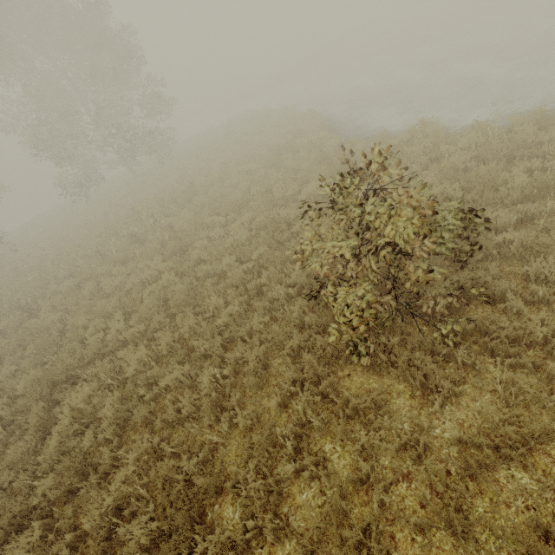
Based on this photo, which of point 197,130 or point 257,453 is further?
point 197,130

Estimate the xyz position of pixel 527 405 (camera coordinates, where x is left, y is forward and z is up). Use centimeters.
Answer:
(-299, 332, -153)

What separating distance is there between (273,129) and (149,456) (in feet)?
59.9

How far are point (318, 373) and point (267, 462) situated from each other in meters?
1.42

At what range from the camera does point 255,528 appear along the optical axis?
3.31m

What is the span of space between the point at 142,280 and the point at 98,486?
6.02 meters

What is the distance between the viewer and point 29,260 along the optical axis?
56.2ft

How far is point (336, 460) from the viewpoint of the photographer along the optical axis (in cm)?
365

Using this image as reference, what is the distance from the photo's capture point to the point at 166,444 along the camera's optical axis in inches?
180

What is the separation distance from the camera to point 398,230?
319 centimetres

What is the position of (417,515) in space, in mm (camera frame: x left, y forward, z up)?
(-1510, 2992, -2567)

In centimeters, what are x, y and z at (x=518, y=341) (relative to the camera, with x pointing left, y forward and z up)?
(-335, 387, -89)

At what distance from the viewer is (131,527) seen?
371 centimetres

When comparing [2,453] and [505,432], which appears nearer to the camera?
[505,432]

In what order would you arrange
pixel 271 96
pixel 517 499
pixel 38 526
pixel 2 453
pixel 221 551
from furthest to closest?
pixel 271 96 > pixel 2 453 > pixel 38 526 > pixel 221 551 > pixel 517 499

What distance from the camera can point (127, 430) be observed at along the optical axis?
530cm

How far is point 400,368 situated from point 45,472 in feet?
21.3

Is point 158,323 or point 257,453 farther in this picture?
point 158,323

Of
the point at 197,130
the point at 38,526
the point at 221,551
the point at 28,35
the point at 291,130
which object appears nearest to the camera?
the point at 221,551

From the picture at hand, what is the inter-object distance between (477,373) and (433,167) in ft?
19.3

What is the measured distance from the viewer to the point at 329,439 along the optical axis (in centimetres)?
387
